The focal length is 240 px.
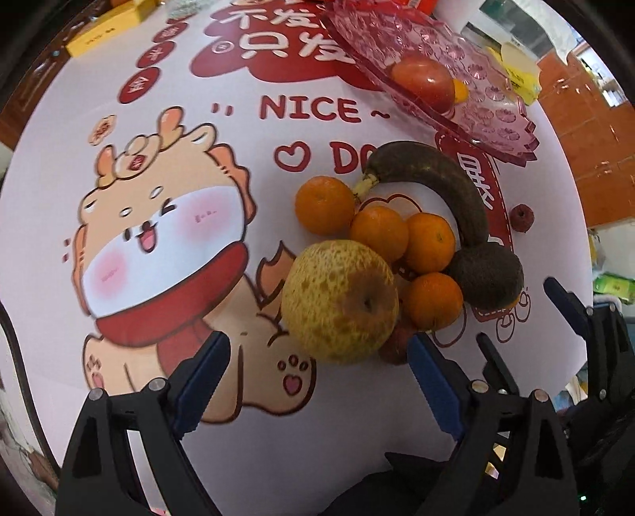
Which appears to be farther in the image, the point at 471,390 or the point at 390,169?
the point at 390,169

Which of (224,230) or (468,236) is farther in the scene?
(468,236)

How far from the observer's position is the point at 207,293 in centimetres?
15.6

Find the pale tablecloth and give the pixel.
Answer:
(190, 71)

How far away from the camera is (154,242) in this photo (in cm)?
15.2

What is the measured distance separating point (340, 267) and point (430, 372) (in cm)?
6.3

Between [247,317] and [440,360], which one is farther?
[247,317]

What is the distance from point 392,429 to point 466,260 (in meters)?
0.153

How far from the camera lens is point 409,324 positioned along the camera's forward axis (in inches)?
6.25

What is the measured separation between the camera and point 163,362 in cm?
14.5

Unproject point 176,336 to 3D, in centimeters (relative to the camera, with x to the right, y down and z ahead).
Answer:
(-9.9, 4.8, 14.9)

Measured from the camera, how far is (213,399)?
0.149 m

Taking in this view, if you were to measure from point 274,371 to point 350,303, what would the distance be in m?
0.085

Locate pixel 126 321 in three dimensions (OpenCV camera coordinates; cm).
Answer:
(-14.5, 4.0, 14.2)

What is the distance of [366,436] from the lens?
16.5 centimetres

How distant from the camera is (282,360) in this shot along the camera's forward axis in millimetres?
161

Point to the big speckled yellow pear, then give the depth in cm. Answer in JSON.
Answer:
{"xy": [339, 301], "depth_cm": 11.3}

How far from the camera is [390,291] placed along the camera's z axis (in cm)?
12.6

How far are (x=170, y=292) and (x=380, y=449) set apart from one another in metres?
0.214
